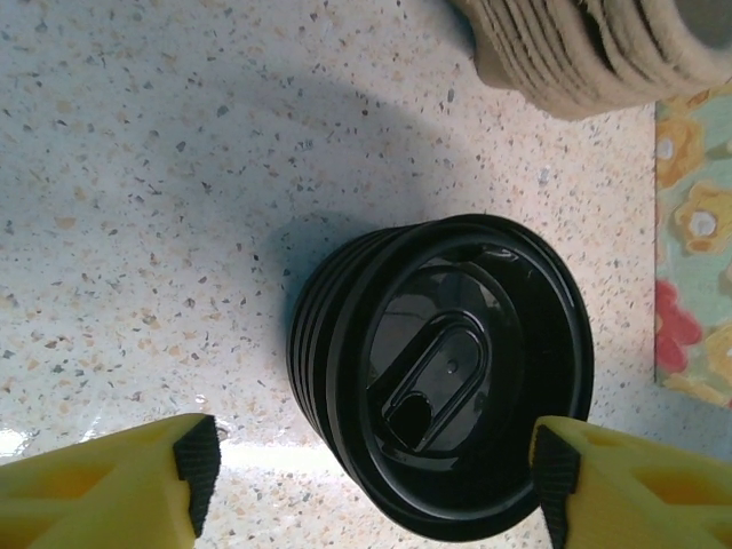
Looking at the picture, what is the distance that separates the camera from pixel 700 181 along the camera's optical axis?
0.23 meters

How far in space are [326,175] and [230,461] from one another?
0.380 ft

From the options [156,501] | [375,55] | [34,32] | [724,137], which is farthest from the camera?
[724,137]

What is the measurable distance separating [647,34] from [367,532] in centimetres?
21.1

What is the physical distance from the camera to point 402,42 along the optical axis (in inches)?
6.98

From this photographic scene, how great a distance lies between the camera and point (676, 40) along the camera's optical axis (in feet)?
0.36

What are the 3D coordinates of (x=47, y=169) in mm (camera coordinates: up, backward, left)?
(32, -135, 98)

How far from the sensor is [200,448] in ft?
0.28

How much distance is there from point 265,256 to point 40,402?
3.39 inches

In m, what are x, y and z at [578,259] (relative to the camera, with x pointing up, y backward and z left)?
(0.008, -0.233, -0.111)

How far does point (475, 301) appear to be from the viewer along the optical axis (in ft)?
0.50

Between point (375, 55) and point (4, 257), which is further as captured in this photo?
point (375, 55)

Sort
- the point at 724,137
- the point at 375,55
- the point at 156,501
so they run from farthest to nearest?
the point at 724,137 > the point at 375,55 > the point at 156,501

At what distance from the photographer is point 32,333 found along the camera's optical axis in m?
0.14

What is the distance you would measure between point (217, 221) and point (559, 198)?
164mm

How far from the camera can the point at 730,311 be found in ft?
0.74

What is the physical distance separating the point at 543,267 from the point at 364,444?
76 mm

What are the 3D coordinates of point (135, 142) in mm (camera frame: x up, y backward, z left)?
(43, -144, 75)

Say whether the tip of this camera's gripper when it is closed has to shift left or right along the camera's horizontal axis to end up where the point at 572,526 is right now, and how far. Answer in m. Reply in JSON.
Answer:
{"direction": "right", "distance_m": 0.034}

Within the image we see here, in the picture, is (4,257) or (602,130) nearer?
(4,257)

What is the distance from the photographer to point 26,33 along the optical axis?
12.9 centimetres

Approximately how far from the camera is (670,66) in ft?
0.38

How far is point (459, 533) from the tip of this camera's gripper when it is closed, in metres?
0.05

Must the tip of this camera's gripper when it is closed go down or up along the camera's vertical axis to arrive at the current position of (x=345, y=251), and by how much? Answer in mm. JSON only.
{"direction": "up", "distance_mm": 42}

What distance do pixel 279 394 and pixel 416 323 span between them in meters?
0.07

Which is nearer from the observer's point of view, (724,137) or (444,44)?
(444,44)

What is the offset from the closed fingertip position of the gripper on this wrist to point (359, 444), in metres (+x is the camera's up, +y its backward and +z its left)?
(-0.013, -0.030, 0.003)
